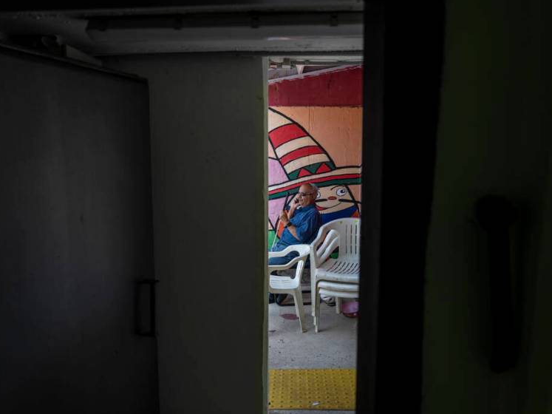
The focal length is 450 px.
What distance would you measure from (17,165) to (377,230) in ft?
3.33

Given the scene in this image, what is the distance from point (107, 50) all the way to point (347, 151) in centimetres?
403

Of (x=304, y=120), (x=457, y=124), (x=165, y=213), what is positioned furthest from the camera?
(x=304, y=120)

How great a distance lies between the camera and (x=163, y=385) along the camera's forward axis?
2.51 m

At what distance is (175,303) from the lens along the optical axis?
2457 millimetres

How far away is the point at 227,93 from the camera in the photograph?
91.5 inches

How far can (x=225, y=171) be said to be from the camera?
7.78ft

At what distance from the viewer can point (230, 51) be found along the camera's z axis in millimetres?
2262

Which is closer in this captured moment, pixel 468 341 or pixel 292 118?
pixel 468 341

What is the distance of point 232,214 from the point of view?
94.2 inches

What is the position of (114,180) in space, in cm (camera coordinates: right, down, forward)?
(-66, -11, 179)

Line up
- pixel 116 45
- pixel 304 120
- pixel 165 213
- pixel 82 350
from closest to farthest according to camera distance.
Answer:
1. pixel 82 350
2. pixel 116 45
3. pixel 165 213
4. pixel 304 120

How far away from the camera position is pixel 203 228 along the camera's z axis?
2402 millimetres

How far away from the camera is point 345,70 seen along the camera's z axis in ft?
18.3

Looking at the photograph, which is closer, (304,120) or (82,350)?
(82,350)

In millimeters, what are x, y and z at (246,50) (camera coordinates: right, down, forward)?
(-148, -773, 2236)

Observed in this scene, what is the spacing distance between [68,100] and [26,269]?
1.89 feet

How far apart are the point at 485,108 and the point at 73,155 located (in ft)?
4.20

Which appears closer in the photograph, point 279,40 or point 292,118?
point 279,40

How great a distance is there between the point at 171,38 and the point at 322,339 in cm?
355

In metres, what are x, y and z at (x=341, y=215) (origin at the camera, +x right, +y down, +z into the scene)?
(0.85, 0.11, 5.94)

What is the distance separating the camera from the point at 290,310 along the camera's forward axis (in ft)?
17.7

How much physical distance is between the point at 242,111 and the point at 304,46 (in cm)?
44
